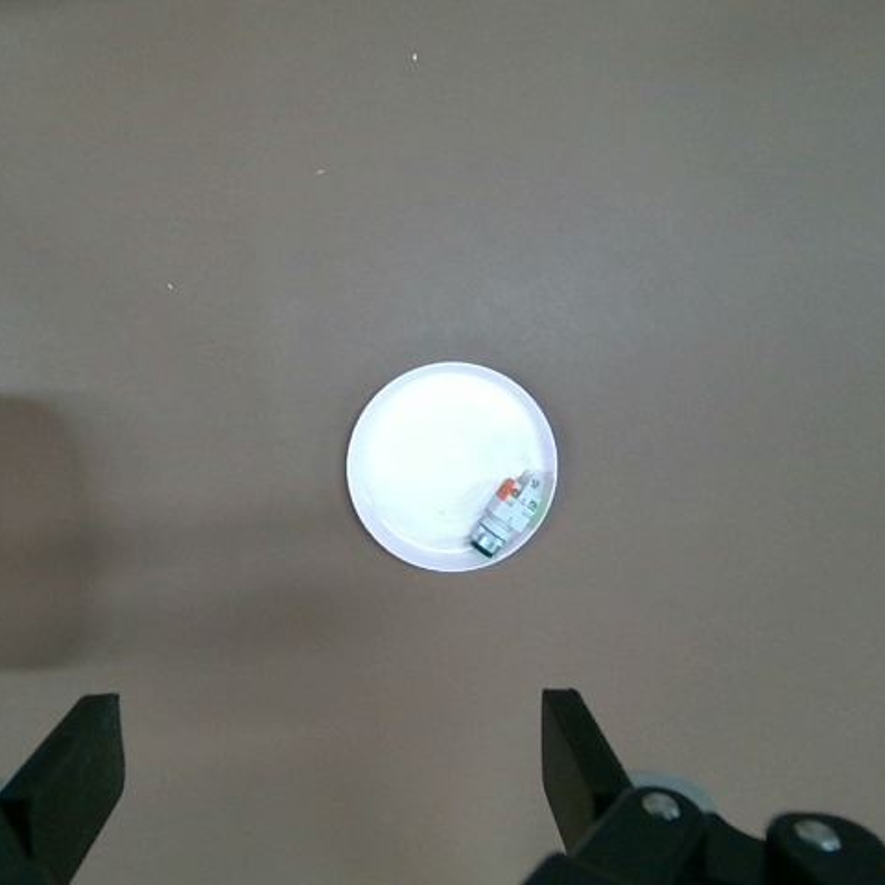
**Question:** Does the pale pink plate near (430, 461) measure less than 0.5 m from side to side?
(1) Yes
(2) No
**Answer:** (1)

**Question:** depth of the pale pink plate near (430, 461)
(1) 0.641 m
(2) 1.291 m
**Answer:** (1)

